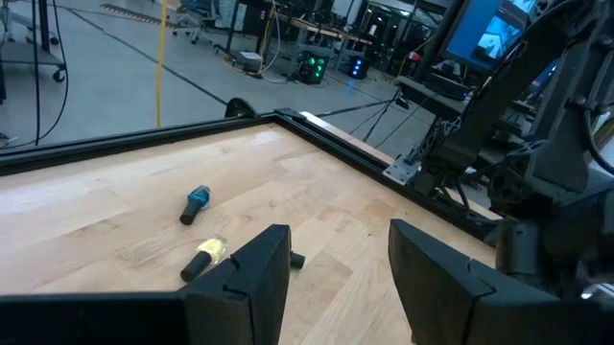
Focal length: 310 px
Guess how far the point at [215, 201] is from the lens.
That's 41.5 cm.

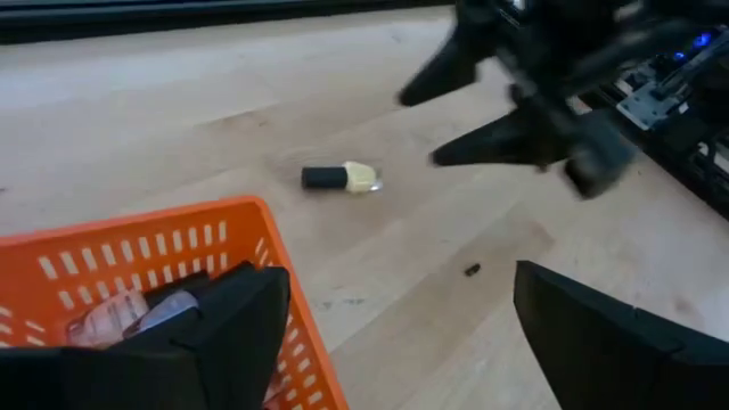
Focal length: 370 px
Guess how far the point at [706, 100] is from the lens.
That's 45.5 cm.

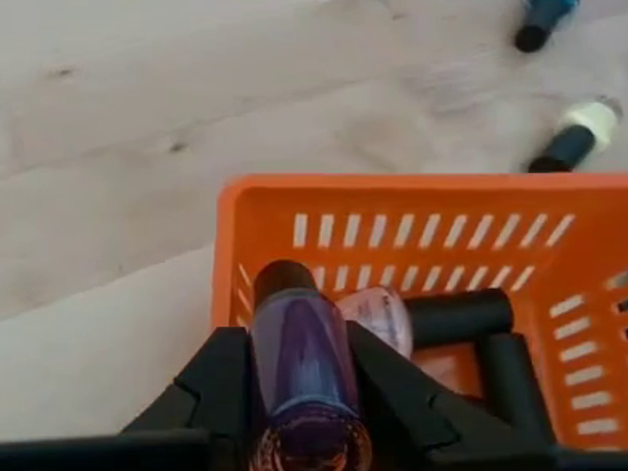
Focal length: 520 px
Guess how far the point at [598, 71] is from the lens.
That's 29.7 cm.

